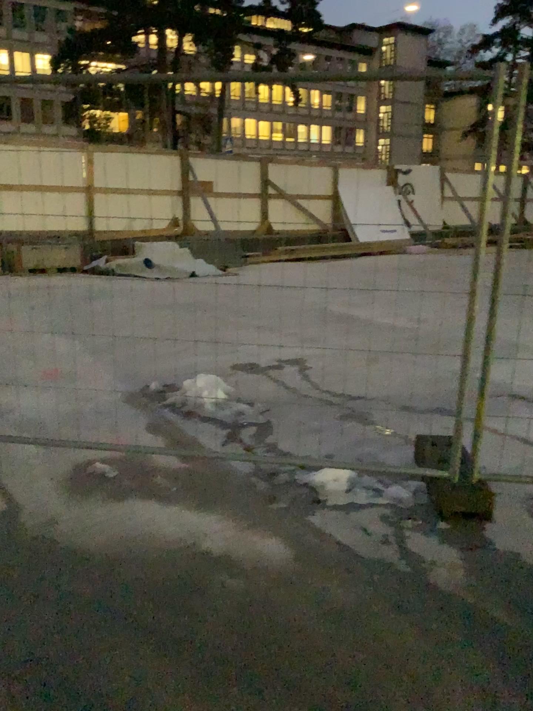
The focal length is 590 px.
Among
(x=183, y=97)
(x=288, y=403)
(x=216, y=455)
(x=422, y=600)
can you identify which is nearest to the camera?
(x=422, y=600)

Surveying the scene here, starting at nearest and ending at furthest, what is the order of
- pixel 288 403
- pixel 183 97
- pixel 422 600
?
pixel 422 600 → pixel 183 97 → pixel 288 403

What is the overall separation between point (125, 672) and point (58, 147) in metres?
2.20

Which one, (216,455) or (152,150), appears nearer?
(152,150)

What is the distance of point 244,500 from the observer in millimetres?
2924

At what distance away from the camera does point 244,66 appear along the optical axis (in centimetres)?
252

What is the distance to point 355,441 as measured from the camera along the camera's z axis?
357cm

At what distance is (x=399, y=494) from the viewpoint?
2.98m

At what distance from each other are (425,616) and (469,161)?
1839mm

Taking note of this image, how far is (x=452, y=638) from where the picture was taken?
2039 mm

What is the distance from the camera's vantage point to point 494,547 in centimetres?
254

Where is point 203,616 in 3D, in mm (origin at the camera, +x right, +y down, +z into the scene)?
(-226, 967, 2113)

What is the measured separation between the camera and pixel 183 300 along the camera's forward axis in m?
2.85

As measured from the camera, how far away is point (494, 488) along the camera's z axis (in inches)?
116

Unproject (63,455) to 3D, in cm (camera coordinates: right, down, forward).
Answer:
(-114, 61, 331)

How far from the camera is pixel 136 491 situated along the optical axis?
297 centimetres

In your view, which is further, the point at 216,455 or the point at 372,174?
the point at 216,455

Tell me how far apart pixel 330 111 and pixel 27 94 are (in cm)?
139

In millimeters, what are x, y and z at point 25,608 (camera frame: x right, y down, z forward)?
(-873, 946, 2133)

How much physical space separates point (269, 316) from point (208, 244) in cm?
45

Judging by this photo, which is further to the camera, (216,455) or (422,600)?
(216,455)

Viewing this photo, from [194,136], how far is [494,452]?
6.90 ft

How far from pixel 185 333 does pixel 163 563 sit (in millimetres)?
1080
